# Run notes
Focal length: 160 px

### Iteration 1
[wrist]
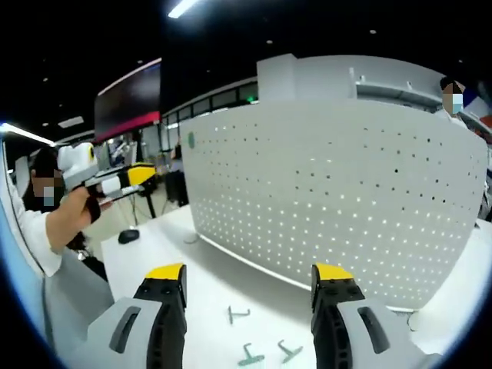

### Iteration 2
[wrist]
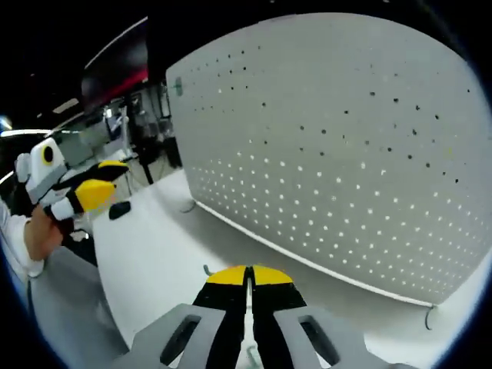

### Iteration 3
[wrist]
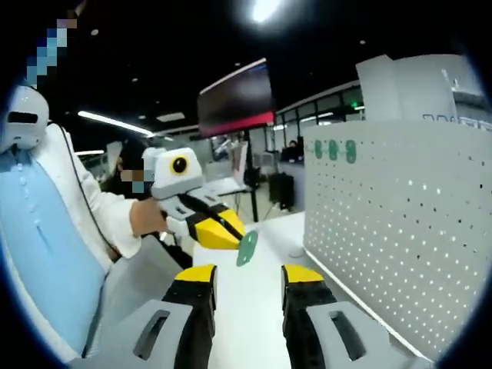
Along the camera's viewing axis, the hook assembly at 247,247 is 141 millimetres out.
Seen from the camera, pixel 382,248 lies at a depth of 200 millimetres.
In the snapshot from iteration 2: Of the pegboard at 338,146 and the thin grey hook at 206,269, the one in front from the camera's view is the pegboard.
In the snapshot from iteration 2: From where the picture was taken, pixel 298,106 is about 158 millimetres away.
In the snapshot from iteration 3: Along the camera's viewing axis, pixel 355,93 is 2635 millimetres out.
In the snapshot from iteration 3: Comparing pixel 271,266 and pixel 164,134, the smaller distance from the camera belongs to pixel 271,266.
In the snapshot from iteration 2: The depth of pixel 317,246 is 233 millimetres.
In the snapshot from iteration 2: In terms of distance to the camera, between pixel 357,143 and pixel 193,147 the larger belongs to pixel 193,147.
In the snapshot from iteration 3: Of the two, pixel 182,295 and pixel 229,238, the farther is pixel 229,238.
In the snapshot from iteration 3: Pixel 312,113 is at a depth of 4146 millimetres.
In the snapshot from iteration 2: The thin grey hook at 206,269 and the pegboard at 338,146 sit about 285 millimetres from each other.
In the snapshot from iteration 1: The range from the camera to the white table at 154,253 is 417 millimetres.
